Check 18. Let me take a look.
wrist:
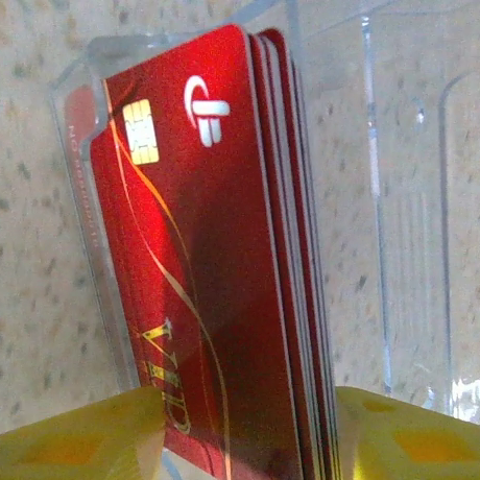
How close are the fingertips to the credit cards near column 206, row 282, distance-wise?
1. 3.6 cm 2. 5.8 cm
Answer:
1
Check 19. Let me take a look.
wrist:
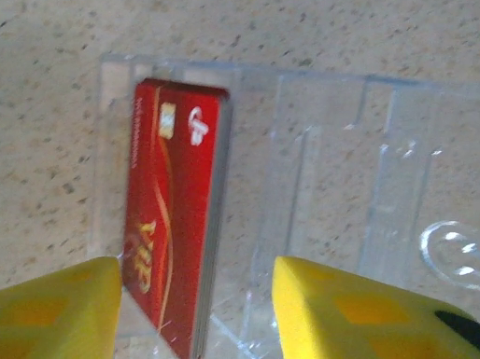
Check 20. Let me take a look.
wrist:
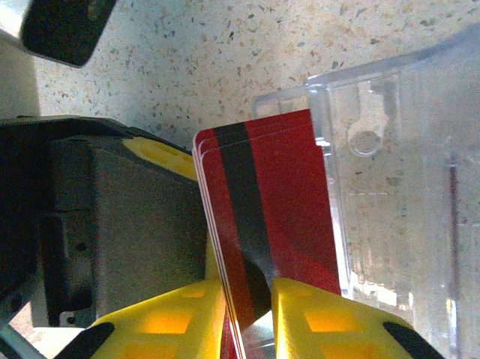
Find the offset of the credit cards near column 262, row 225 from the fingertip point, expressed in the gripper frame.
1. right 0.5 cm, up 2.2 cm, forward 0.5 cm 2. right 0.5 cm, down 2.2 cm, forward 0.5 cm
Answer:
1
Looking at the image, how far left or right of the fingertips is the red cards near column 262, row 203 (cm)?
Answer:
right 0.5 cm
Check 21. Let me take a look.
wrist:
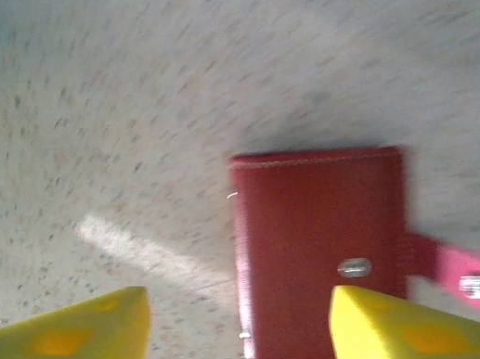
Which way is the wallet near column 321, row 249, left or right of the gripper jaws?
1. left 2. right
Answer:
2
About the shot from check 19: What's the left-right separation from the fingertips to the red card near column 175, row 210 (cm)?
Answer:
left 0.6 cm
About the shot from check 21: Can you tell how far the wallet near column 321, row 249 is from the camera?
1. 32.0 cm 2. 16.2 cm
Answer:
2
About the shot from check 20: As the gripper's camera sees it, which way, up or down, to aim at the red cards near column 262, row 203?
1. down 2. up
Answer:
2
